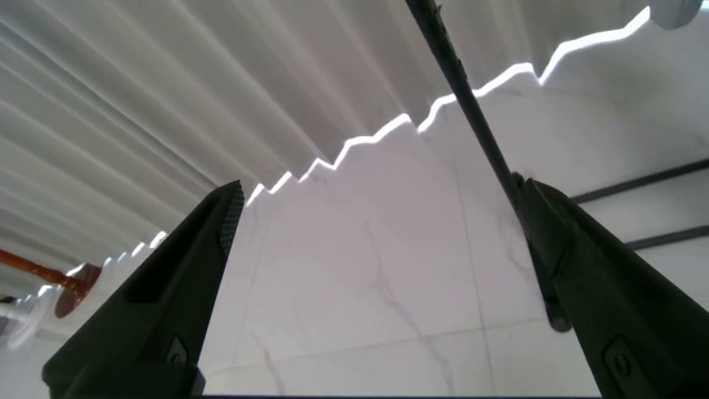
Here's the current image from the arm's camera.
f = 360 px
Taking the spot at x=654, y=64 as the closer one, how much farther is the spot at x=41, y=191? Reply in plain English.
Roughly 75.9 cm farther from the camera.

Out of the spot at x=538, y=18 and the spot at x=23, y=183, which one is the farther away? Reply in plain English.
I think the spot at x=23, y=183.

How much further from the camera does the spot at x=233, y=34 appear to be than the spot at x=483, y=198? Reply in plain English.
The gap is 15.3 cm.

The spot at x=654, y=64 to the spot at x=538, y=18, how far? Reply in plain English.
About 32.0 cm, straight-line.

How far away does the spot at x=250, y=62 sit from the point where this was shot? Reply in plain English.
Close to 119.3 cm.

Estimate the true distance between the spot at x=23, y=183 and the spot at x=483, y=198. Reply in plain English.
Close to 198.3 cm.

